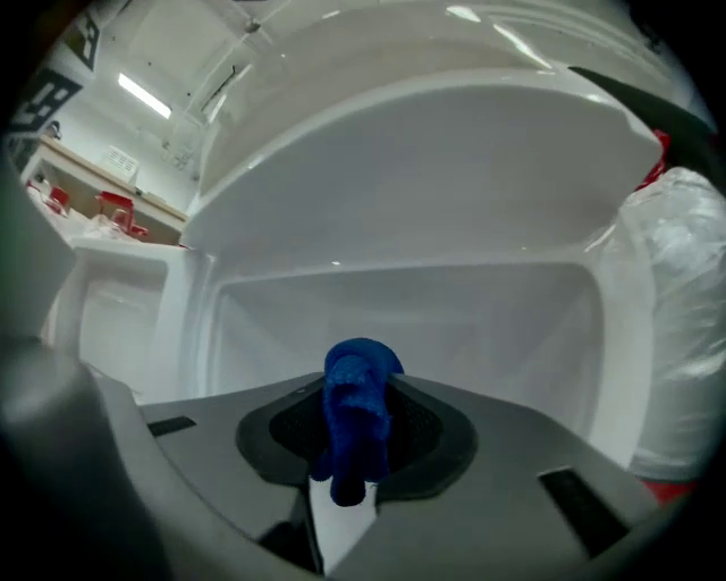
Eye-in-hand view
Depth reading at the surface at (462,328)?
(A) 4.1 inches
(B) 7.4 inches
(C) 24.5 inches
(D) 13.5 inches
=> (B)
Does the surface at (482,372) fall at a range of less than 2.9 inches from the camera?
(A) Yes
(B) No
=> (B)
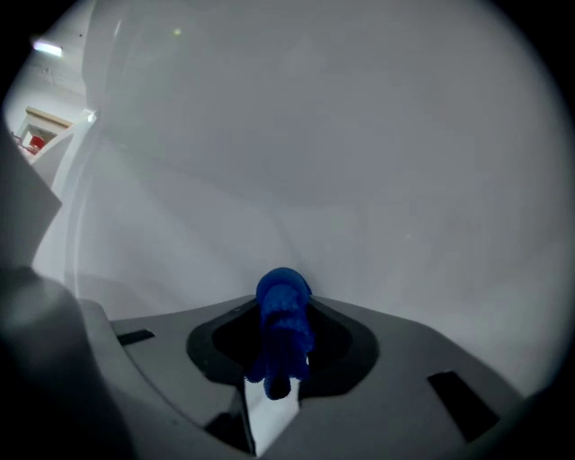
Depth reading at the surface at (364,314)?
(A) 2.6 inches
(B) 1.3 inches
(C) 0.3 inches
(D) 0.7 inches
=> (A)
Does the surface at (326,304) fall at a range of less than 2 inches from the camera?
(A) No
(B) Yes
=> (A)
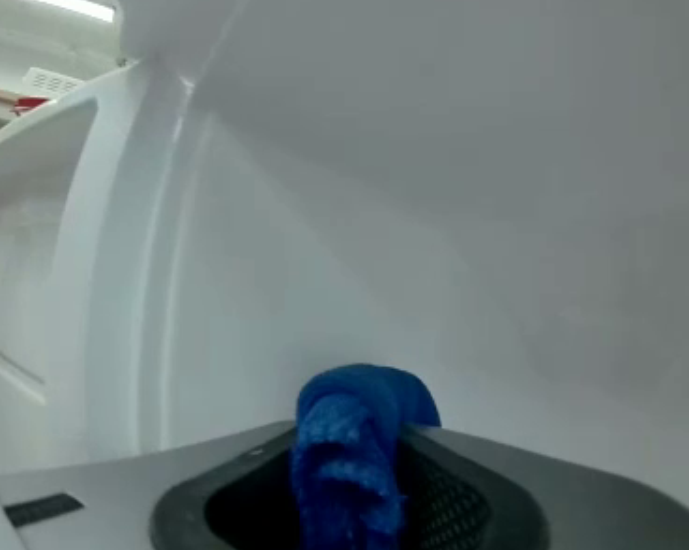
Depth reading at the surface at (105,221)?
(A) 3.4 inches
(B) 7.0 inches
=> (A)
Does the surface at (244,472) fall at a range of less than 5 inches from the camera?
(A) No
(B) Yes
=> (B)
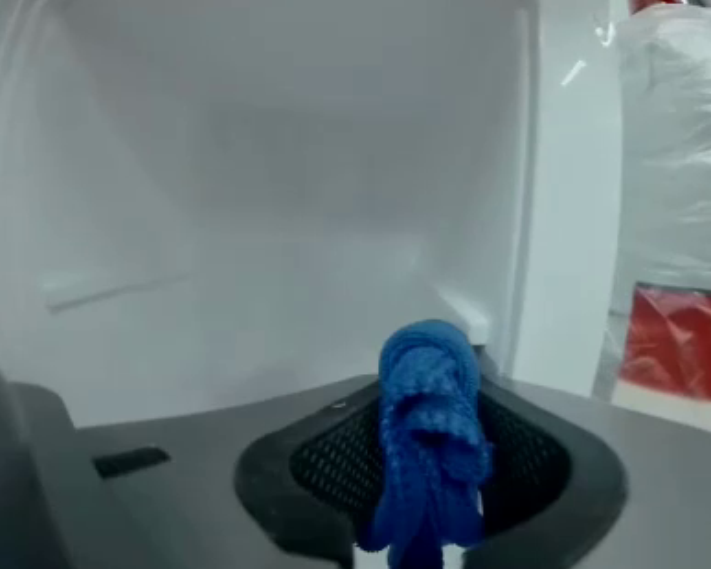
Depth reading at the surface at (357,395)?
(A) 3.7 inches
(B) 11.3 inches
(C) 2.1 inches
(D) 6.5 inches
=> (A)
Does the surface at (636,211) fall at a range of less than 2 inches from the camera?
(A) Yes
(B) No
=> (B)
